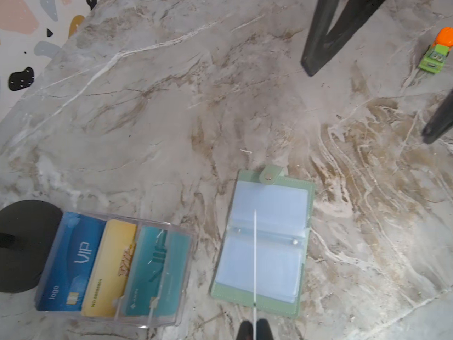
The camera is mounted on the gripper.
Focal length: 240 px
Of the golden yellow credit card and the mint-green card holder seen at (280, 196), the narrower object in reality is the golden yellow credit card.
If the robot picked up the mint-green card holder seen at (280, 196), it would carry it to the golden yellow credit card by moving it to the left in the frame.
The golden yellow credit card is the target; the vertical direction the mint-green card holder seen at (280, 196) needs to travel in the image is down.
